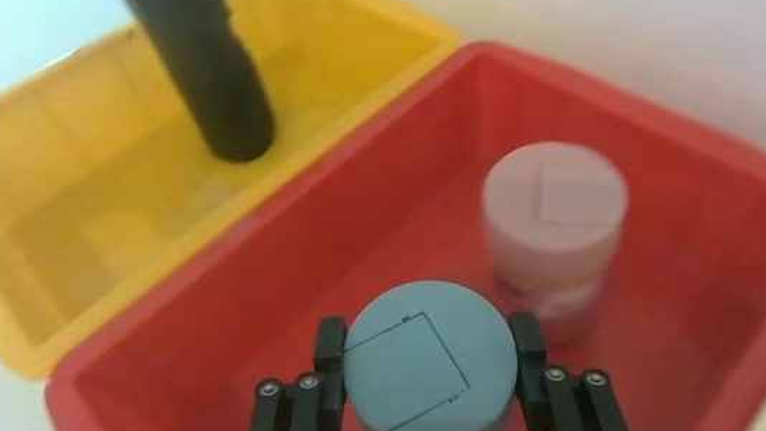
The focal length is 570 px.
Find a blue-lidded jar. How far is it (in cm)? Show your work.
Pixel: (426, 361)
Opposite edges: (344, 364), (517, 364)
Size in the image = 517 - 344 = 173 px
True size ~ 4.6 cm
Depth = focal length * true size / size in the image = 570 * 4.6 / 173 = 15.2 cm
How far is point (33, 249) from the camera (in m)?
0.341
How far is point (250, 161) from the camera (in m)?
0.371
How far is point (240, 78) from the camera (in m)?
0.336
